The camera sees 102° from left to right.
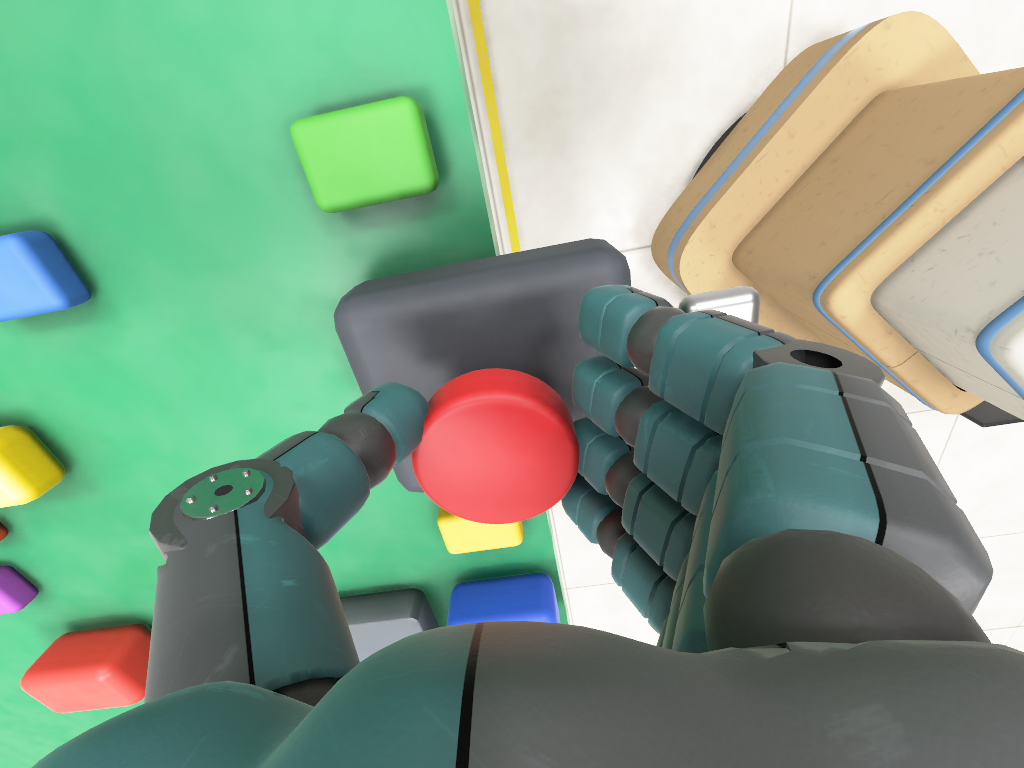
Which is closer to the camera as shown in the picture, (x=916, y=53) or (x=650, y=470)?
(x=650, y=470)

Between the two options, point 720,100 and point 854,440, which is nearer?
point 854,440

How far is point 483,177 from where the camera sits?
233 mm

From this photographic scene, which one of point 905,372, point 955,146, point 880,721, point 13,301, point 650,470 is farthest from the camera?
point 905,372

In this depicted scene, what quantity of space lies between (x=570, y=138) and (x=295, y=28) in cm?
78.3

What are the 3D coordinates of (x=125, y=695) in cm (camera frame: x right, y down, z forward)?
(-33.9, 27.3, 36.2)

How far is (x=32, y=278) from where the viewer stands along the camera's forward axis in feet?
0.70

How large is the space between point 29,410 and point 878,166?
93.8 cm

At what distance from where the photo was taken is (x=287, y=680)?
6.9 cm

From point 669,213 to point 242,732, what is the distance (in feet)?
3.29

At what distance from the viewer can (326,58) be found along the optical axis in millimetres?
188

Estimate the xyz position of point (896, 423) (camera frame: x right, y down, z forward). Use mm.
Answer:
(62, 6, 66)

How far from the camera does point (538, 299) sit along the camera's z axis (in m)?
0.19

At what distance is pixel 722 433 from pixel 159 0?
281 millimetres

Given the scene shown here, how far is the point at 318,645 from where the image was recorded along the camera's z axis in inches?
3.02

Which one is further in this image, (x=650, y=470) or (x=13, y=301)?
(x=13, y=301)

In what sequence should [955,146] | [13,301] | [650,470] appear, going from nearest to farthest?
[650,470] < [13,301] < [955,146]

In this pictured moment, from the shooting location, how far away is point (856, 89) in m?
0.65

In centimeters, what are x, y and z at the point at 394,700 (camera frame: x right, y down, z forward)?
(-0.8, 2.1, 2.7)

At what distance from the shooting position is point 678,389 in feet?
0.37

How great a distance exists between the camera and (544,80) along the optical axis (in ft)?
2.63

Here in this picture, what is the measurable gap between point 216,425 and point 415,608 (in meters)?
0.21

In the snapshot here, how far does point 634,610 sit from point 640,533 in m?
1.75
